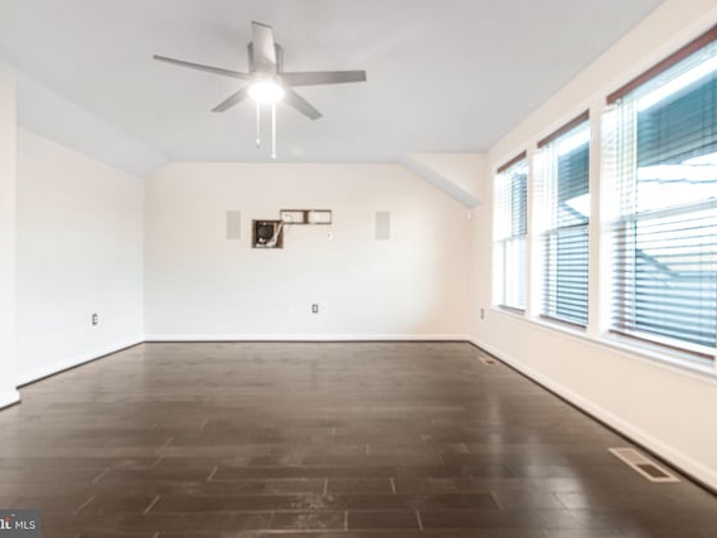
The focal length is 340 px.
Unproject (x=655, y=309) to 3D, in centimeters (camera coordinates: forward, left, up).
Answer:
(221, -193, -26)

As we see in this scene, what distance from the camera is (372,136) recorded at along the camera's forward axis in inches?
164

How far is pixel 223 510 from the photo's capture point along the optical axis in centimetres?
160

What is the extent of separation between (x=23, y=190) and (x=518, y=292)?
546 centimetres

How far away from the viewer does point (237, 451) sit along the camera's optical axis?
2.10 meters

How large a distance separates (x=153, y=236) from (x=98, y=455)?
391 cm

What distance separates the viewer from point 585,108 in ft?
9.02

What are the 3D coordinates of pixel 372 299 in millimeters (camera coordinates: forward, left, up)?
(5306, -213, -478)

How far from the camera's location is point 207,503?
1.65 metres

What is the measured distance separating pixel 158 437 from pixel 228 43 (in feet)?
9.08

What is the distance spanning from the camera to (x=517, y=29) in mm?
2260

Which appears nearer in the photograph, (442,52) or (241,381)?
(442,52)

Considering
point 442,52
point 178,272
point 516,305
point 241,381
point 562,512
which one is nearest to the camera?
point 562,512

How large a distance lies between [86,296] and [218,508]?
376 cm

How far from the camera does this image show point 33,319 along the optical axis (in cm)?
346

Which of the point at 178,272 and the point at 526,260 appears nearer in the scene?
the point at 526,260

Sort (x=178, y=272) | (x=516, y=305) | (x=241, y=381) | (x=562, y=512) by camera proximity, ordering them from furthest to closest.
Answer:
(x=178, y=272) → (x=516, y=305) → (x=241, y=381) → (x=562, y=512)

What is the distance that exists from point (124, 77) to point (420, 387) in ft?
12.4

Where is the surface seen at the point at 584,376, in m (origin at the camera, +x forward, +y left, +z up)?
(2.72, -1.81, -0.86)

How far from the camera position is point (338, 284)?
530 centimetres

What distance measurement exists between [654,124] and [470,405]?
2.39 meters

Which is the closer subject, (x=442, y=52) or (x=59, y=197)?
(x=442, y=52)

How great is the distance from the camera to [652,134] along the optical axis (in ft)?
7.31
